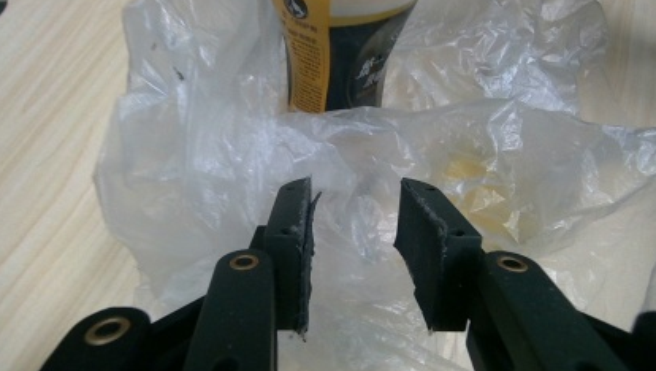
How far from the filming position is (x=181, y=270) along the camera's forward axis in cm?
18.8

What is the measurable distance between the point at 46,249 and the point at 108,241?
1.33 inches

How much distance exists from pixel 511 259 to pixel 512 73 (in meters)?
0.202

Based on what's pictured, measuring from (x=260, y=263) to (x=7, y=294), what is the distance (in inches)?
7.93

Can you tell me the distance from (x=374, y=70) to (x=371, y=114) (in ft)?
0.079

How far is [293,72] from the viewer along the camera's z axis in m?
0.162

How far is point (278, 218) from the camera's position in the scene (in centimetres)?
8.2

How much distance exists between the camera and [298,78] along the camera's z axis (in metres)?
0.161

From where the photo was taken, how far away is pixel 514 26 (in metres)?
0.239

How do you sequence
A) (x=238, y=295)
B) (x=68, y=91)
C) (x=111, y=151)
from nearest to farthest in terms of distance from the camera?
(x=238, y=295) → (x=111, y=151) → (x=68, y=91)

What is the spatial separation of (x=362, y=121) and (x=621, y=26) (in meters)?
0.259

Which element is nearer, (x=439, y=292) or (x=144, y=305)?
(x=439, y=292)

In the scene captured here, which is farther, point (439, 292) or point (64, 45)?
point (64, 45)

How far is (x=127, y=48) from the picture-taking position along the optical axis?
0.243 meters

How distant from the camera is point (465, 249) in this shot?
74mm

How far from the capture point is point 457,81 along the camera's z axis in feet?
0.766

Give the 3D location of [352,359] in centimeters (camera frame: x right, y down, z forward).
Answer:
(1.3, 9.1, 18.0)

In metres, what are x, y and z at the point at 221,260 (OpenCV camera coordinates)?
(-0.022, 0.016, 0.071)

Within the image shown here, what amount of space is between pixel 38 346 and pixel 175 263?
7.7 centimetres

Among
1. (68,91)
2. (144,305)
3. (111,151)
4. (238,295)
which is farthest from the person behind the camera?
(68,91)

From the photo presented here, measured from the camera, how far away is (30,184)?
0.207 metres

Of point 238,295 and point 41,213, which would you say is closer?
point 238,295

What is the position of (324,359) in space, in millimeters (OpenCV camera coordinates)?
(-2, 91, 179)
